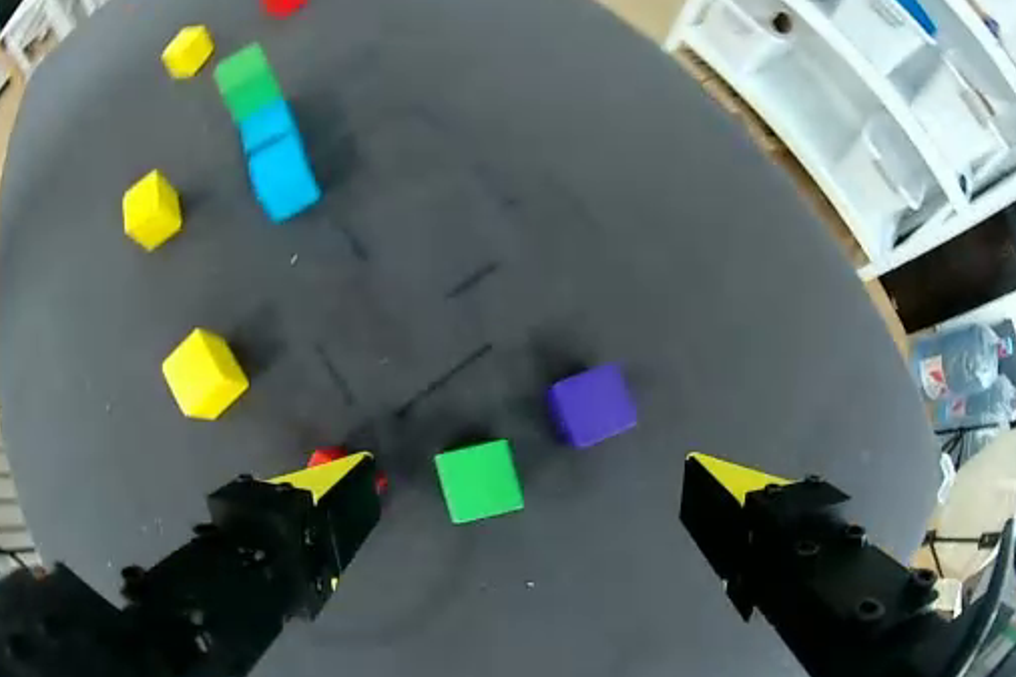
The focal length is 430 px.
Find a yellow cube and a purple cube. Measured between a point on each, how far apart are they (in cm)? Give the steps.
Yellow cube: at (203, 374), depth ≈ 14.8 cm
Purple cube: at (593, 404), depth ≈ 18.0 cm
Gap in the image plane ≈ 17.8 cm
Depth gap = 18.0 − 14.8 = 3.2 cm
Total distance = √(gap in the image plane² + depth gap²) = √(17.8² + 3.2²) = 18.1 cm
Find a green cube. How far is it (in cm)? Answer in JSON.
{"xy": [476, 475], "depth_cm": 16.2}
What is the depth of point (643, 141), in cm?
27.0
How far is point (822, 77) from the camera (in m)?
1.278
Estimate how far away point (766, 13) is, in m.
1.037
